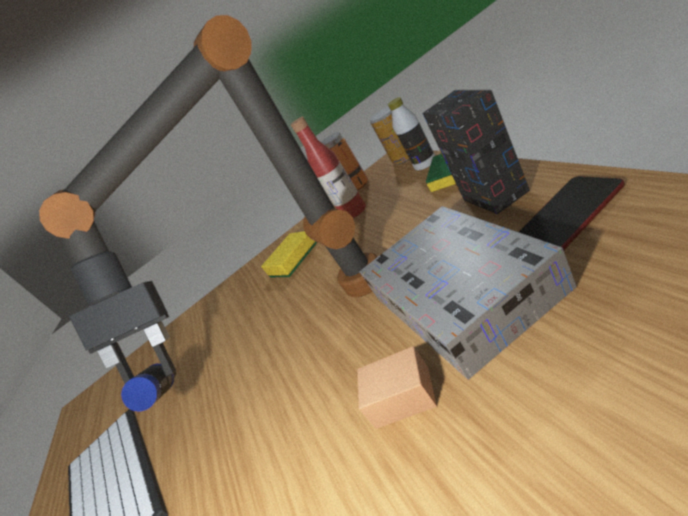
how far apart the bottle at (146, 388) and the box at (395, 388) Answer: approx. 31.6 centimetres
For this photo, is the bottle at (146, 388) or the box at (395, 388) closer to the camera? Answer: the box
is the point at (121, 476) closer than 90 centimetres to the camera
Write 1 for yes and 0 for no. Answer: 1
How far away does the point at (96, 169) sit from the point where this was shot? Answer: approx. 54.3 centimetres
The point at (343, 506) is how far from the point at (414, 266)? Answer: approx. 28.9 centimetres
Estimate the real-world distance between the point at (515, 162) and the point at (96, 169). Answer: approx. 57.7 centimetres
